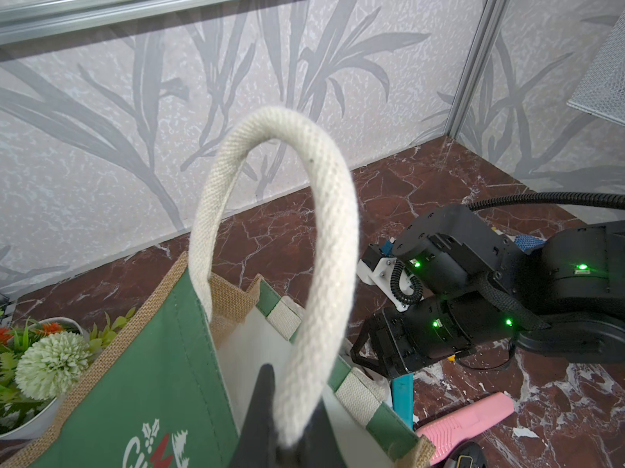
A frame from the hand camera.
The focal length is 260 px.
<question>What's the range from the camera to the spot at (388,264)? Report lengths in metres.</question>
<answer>0.340</answer>
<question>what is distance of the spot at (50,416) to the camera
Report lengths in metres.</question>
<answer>0.283</answer>
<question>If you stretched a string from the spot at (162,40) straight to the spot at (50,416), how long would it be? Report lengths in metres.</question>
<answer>0.498</answer>
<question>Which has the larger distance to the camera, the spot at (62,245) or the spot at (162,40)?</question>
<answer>spot at (62,245)</answer>
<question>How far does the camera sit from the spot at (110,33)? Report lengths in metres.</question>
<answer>0.360</answer>
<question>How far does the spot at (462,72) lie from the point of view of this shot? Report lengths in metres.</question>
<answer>0.728</answer>
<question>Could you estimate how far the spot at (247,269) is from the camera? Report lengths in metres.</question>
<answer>0.523</answer>
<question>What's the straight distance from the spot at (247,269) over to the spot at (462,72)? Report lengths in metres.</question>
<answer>0.739</answer>
